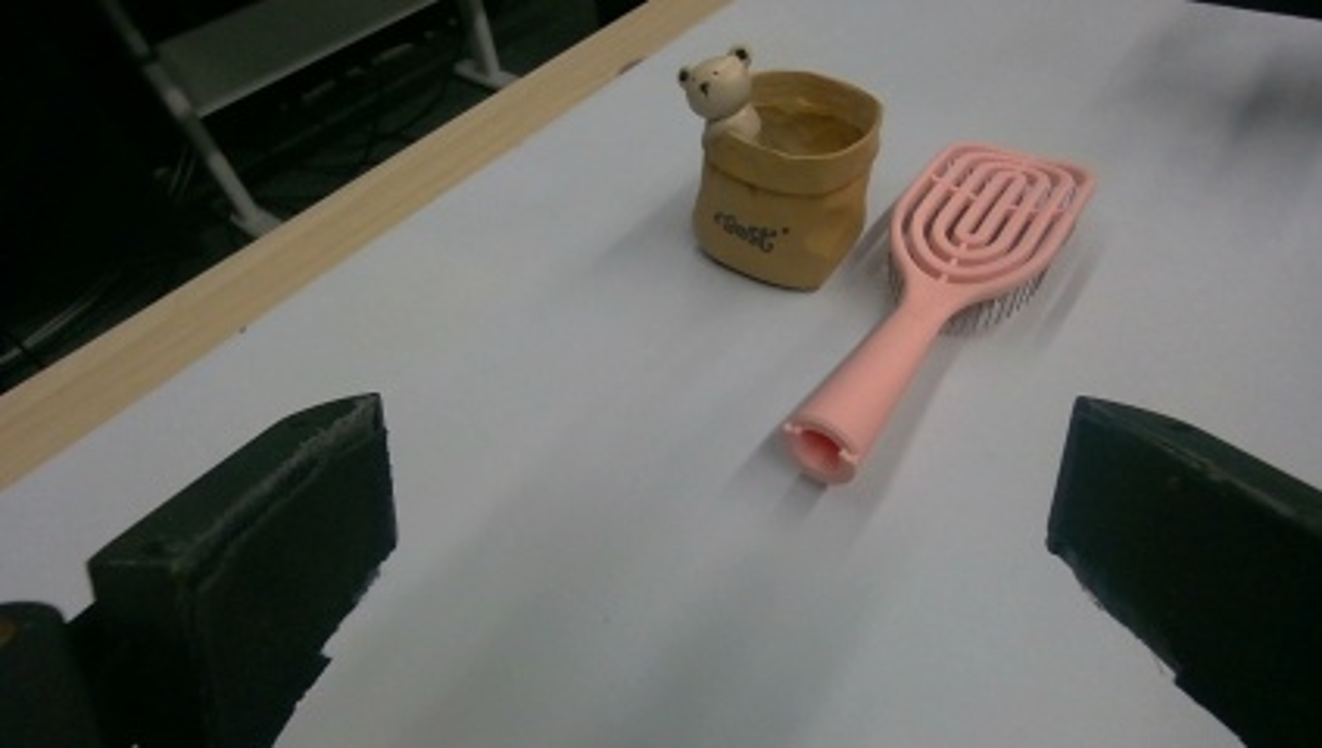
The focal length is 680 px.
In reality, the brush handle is 2.5 centimeters wide.
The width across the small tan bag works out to 7.2 centimeters.
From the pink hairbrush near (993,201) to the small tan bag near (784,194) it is 11.0 centimeters.
